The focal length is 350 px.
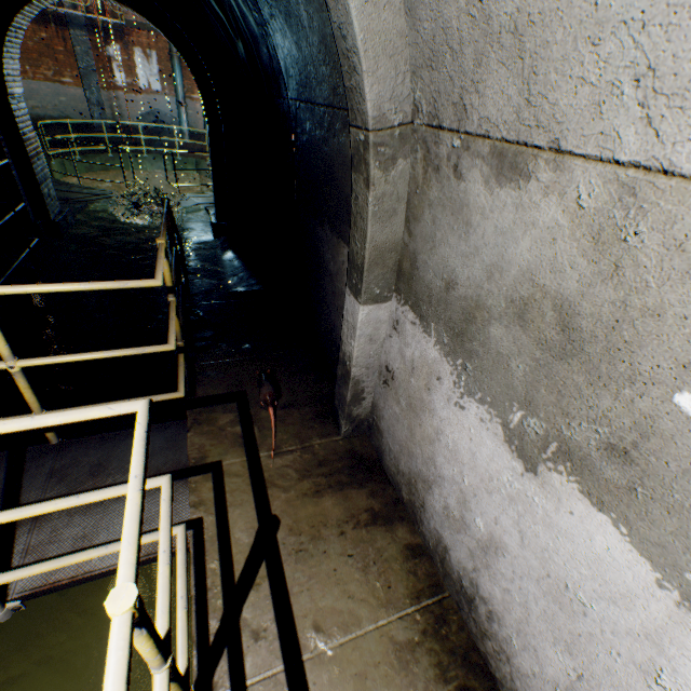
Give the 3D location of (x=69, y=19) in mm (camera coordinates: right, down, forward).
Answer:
(-11771, -13890, 14742)

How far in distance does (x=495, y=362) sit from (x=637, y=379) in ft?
1.75

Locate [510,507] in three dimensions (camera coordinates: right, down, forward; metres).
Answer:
(0.72, 0.71, 1.50)

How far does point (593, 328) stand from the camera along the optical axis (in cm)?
104

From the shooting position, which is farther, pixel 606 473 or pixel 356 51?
pixel 356 51

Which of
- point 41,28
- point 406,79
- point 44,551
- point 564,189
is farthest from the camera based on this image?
point 41,28

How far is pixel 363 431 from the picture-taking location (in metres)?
2.95

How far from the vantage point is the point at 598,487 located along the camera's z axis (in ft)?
3.66

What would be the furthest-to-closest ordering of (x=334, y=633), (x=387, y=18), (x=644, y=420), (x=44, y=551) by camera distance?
(x=44, y=551), (x=334, y=633), (x=387, y=18), (x=644, y=420)

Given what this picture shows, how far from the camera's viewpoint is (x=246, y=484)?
245cm

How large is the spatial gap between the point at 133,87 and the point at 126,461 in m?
21.9

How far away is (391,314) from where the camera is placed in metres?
2.27

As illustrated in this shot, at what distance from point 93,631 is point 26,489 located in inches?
45.3

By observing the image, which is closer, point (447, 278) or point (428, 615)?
point (447, 278)

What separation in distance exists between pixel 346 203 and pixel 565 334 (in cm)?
201

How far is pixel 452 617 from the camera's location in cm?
195

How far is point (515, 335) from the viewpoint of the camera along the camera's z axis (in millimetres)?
1332

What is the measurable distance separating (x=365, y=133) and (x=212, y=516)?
2.40 metres

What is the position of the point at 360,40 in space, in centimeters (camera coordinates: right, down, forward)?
(6, -123, 139)

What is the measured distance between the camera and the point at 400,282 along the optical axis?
6.88ft

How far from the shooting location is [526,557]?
4.77 feet

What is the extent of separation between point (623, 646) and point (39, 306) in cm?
756
